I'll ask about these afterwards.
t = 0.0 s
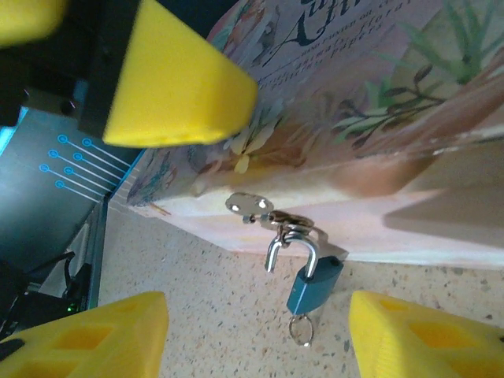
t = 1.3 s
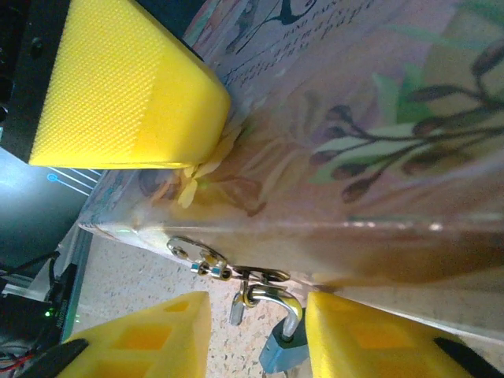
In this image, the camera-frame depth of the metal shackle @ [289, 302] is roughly 9.2 centimetres.
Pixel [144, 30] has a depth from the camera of 7.0 centimetres.
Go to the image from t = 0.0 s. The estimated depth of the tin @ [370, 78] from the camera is 8.5 centimetres.
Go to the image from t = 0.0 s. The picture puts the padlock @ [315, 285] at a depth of 13.5 centimetres.
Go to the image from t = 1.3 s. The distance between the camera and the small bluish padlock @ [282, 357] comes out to 10.4 centimetres.
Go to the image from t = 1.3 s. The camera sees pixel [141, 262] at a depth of 30.0 centimetres.
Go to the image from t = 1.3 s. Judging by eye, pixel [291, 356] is 10.6 centimetres from the camera.
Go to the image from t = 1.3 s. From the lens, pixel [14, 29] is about 8.9 centimetres away.
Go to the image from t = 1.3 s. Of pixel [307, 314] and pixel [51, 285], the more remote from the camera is pixel [51, 285].
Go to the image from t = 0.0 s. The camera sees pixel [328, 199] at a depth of 9.6 centimetres.
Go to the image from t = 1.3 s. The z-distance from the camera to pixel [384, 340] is 6.4 centimetres.
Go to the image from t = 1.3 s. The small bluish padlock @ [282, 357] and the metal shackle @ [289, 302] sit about 2.6 centimetres from each other.
